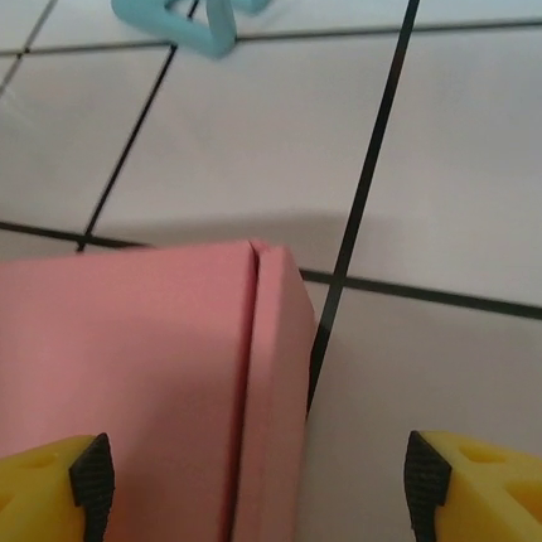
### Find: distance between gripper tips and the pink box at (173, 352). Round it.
Roughly 3 centimetres.

